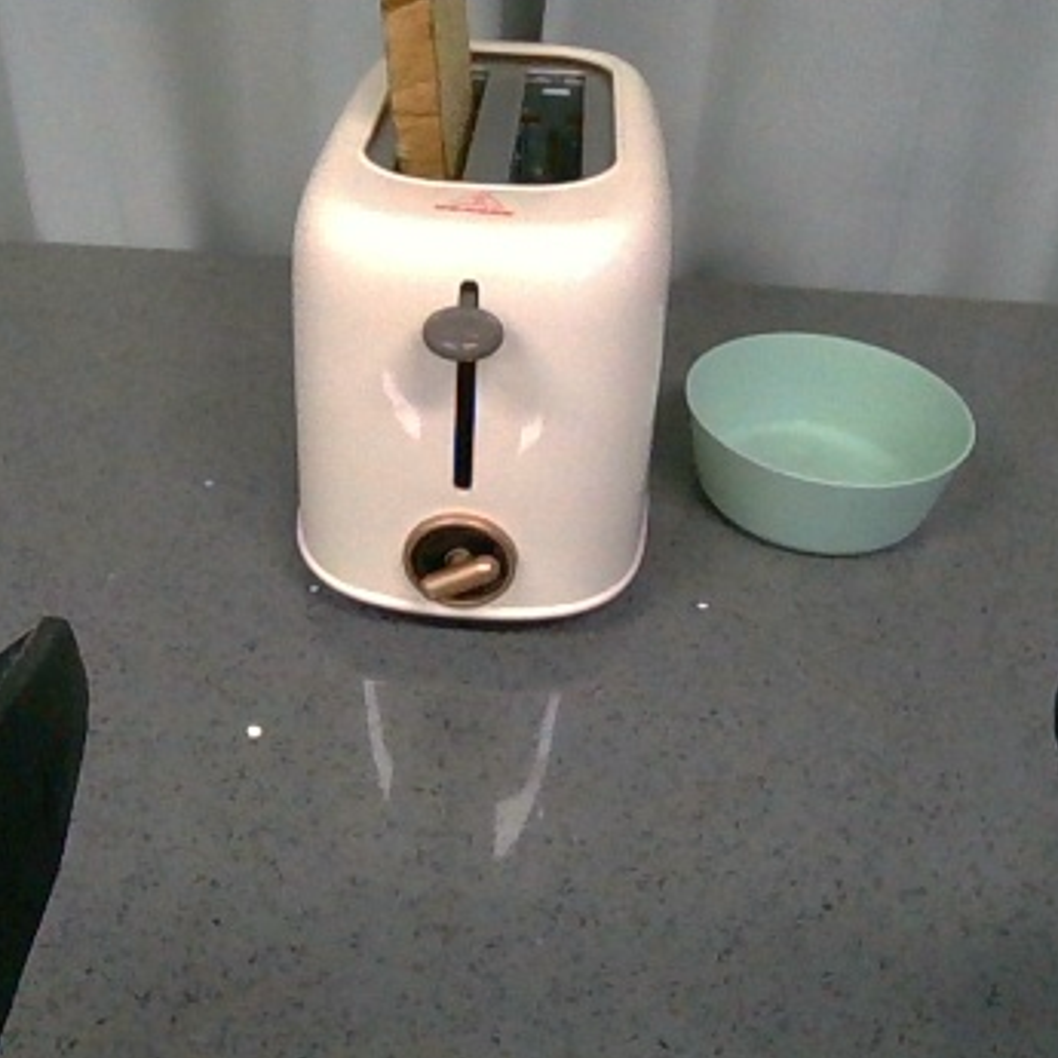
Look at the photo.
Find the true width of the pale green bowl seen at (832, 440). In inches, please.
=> 4.4 inches
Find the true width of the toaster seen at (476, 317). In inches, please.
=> 4.7 inches
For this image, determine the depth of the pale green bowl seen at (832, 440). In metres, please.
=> 0.564 metres
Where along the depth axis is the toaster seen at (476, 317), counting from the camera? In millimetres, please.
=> 362 millimetres
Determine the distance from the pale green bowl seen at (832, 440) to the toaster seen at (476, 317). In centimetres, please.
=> 26.6 centimetres
